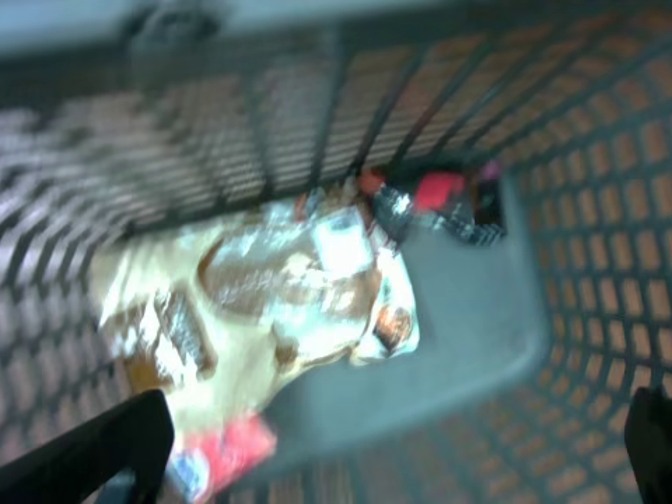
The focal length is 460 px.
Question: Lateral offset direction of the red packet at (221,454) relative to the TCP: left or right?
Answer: Left.

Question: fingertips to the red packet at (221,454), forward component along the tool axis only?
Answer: Close to 16.8 centimeters.

